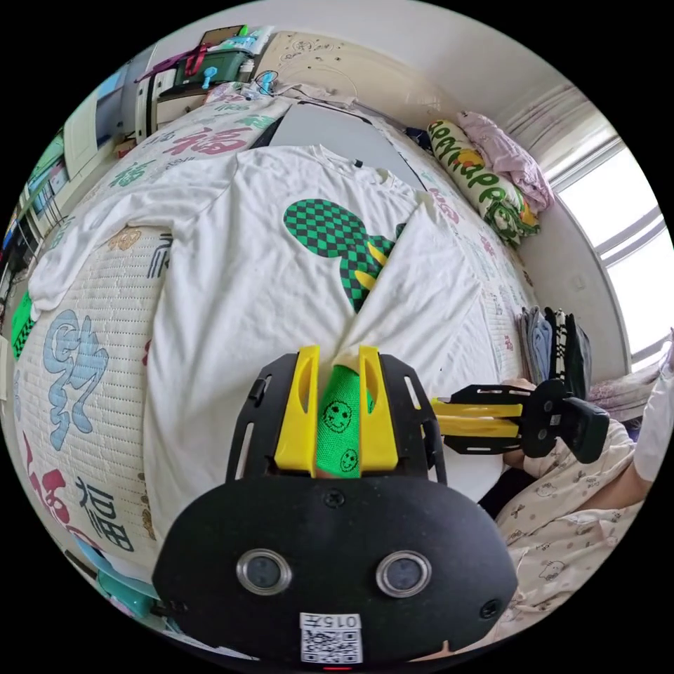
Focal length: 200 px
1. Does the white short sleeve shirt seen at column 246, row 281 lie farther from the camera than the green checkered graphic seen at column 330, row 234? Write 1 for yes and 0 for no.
0
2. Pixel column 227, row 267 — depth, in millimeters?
The camera is 230 mm from pixel column 227, row 267.
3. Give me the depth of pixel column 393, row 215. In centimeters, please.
Roughly 40.8 cm from the viewpoint.
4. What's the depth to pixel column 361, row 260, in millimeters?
Its depth is about 318 mm.
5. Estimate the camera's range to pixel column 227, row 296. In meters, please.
Depth: 0.220 m.
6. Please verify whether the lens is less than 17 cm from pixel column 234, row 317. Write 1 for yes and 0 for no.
0
